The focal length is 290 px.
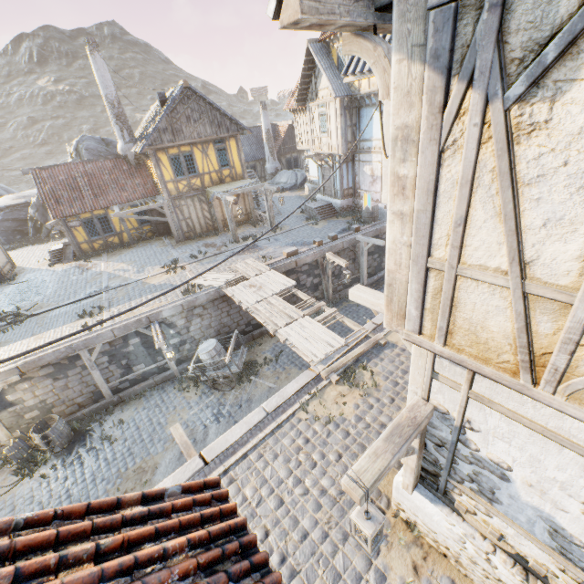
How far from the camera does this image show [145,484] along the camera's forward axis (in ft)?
31.6

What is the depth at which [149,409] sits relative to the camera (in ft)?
40.5

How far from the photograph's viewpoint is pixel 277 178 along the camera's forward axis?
31797 mm

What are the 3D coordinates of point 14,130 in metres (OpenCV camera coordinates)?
(-61.08, -35.60, 64.19)

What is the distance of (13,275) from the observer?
63.4ft

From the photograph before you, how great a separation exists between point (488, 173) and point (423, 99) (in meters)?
0.74

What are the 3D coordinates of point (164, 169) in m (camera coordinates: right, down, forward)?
(-7.94, -7.66, 18.22)

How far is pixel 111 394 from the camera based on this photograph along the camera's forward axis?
1259 centimetres

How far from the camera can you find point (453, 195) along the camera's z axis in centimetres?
238

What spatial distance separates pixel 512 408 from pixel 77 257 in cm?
2433

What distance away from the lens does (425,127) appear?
2283 mm

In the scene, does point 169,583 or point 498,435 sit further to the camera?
point 498,435

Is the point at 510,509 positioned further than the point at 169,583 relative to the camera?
Yes

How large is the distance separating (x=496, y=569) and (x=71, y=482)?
1237 centimetres

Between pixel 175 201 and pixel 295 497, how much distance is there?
60.7 ft

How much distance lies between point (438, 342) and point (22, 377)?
1445 centimetres

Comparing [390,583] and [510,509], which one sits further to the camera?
[390,583]

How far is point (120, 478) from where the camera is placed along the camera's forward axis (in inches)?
392

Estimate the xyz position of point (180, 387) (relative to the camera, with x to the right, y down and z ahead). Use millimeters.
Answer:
(-4974, 4243, 12992)

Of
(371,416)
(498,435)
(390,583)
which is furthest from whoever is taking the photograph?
(371,416)

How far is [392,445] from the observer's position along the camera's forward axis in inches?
133

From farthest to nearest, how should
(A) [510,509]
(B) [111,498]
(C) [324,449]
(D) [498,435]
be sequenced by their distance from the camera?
(C) [324,449], (A) [510,509], (D) [498,435], (B) [111,498]

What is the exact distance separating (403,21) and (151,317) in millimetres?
12814
